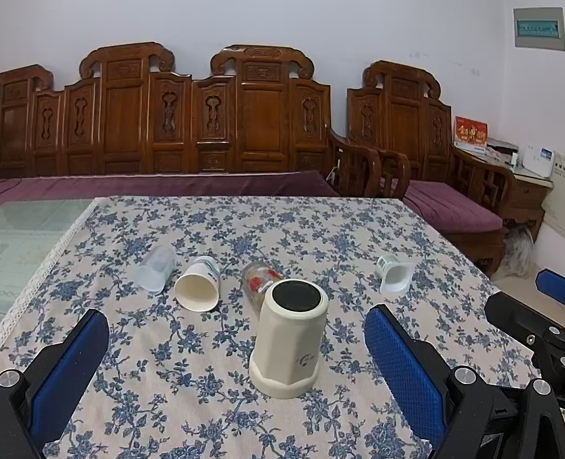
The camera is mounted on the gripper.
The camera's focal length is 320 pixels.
Length of the straight line joining the white paper cup at <198, 284> and the cream cup at <290, 342>? Use a full sentence. The real-world distance between the white paper cup at <198, 284> and the cream cup at <290, 342> is approximately 20.9 cm.
Which is more close to camera, the wooden sofa at <156, 128> or the frosted plastic cup at <156, 268>? Use a full sentence. Comparing the wooden sofa at <156, 128> with the frosted plastic cup at <156, 268>, the nearer to the camera is the frosted plastic cup.
Using depth, how far is the frosted plastic cup at <156, 268> from the tablecloth at <187, 412>? Use a full sentence. A straight line from the frosted plastic cup at <156, 268> to the tablecloth at <187, 412> would be 25.7 cm long.
Estimate the camera's range to the white paper cup at <198, 284>. Use a full sentence. The distance between the camera and the white paper cup at <198, 284> comes out to 47.3 cm.
the depth at the small white cup at <394, 272>? Use a full sentence. From where the picture was taken, the small white cup at <394, 272> is about 56.7 cm away.
Taking 10 cm as the threshold, is the tablecloth at <187, 412> beyond it from the camera? (yes/no) Yes.
